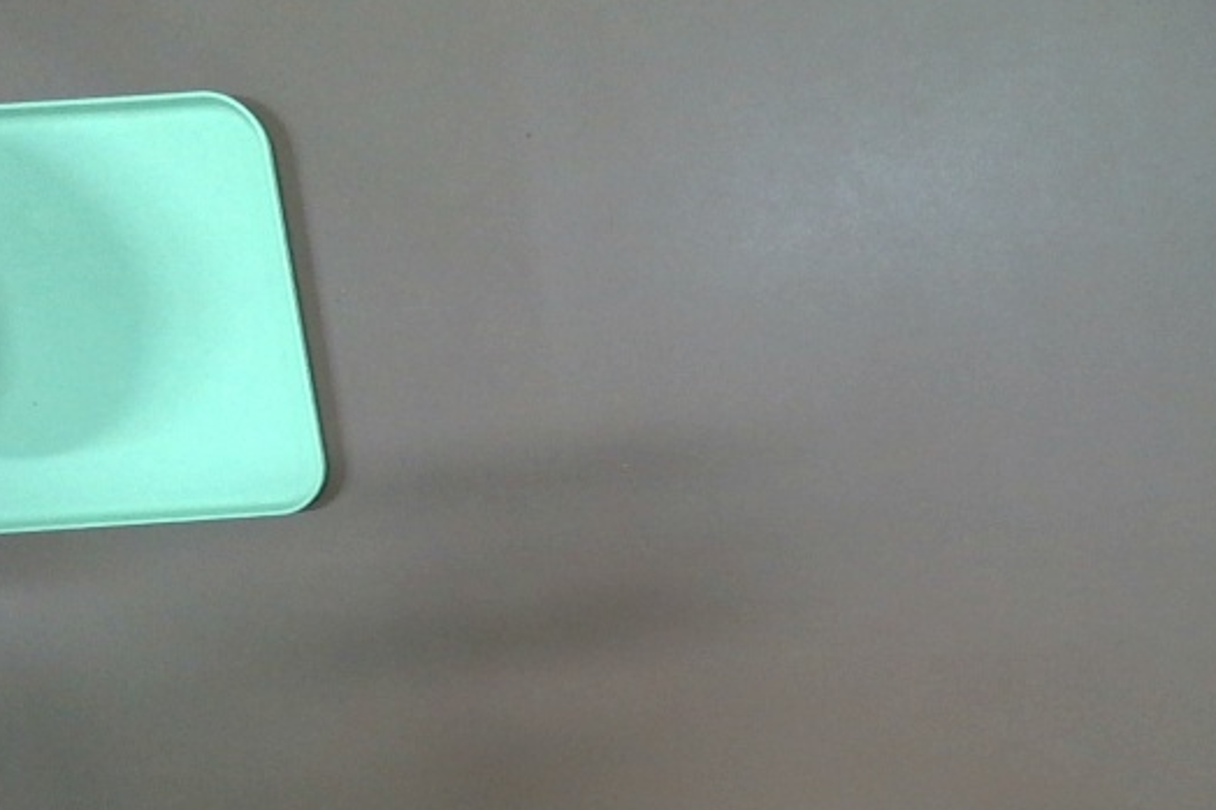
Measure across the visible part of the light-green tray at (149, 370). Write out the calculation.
Actual span: about 26.9 cm
Edge pixels: (130, 99), (157, 521)
Span in pixels = sqrt((157 - 130)^2 + (521 - 99)^2) = 423 px
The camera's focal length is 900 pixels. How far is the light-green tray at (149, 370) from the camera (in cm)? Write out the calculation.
Depth = focal length * actual span / span in pixels = 900 * 26.9 / 423 = 57.2 cm
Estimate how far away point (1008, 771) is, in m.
0.665
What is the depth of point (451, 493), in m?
0.614
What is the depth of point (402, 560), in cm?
62.6
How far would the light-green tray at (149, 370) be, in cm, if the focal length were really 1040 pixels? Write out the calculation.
Depth = focal length * actual span / span in pixels = 1040 * 26.9 / 423 = 66.1 cm
